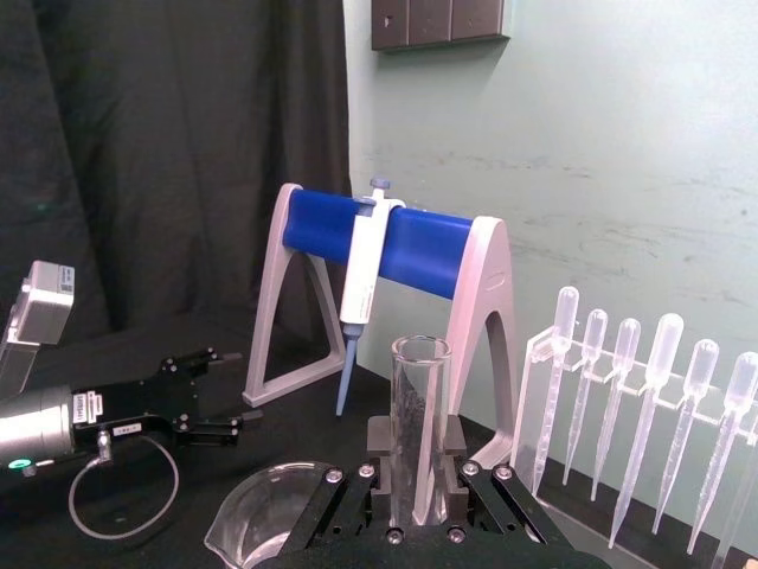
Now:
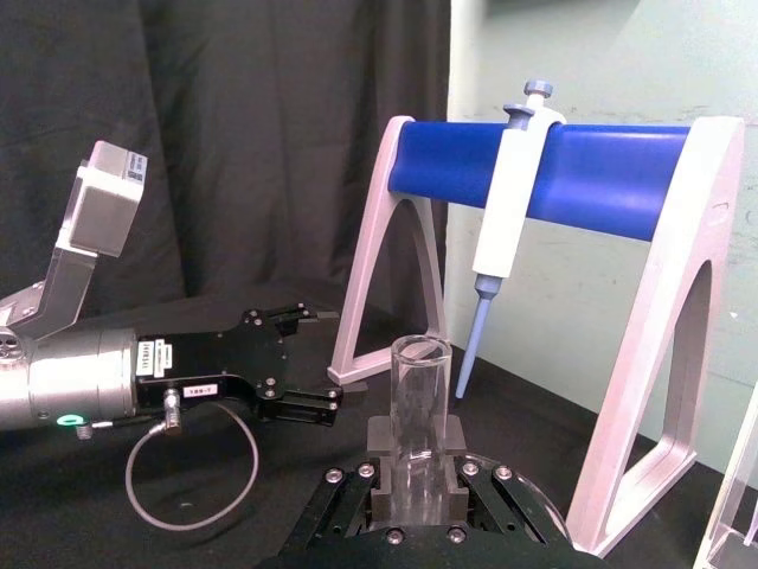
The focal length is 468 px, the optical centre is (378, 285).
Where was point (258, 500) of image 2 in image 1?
[181, 509]
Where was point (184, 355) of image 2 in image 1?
[111, 402]
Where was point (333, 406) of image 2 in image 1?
[234, 431]
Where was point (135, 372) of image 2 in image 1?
[72, 421]
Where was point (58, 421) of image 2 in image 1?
[10, 465]
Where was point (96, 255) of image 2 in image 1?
[38, 344]
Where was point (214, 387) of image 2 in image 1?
[139, 425]
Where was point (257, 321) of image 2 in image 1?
[173, 368]
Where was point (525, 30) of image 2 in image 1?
[409, 83]
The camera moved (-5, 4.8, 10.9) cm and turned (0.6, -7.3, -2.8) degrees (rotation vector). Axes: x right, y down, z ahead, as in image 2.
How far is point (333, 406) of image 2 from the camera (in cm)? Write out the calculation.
In image 1: (234, 431)
Lens distortion: small
Without the rotation = (234, 431) rotated by (-0.6, 7.3, 2.8) degrees = (290, 426)
Parallax in x = 290 - 333 = -43 px
Pixels from centre = 290 - 378 = -88 px
Depth = (focal length · move right - pixels from centre · move ahead) / parallax = (468 · (-5) - (-88) · 10.9) / (-43) = (-2340 - (-959.2)) / (-43) = -1380.8 / (-43) = 32.1 cm
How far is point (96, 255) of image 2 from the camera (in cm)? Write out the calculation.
In image 1: (38, 344)
Lens distortion: small
Without the rotation = (38, 344) rotated by (-0.6, 7.3, 2.8) degrees = (119, 330)
Parallax in y = 330 - 255 = 75 px
Pixels from centre = 330 - 285 = 45 px
Depth = (focal length · move down - pixels from centre · move ahead) / parallax = (468 · 4.8 - 45 · 10.9) / 75 = (2246.4 - 490.5) / 75 = 1755.9 / 75 = 23.4 cm
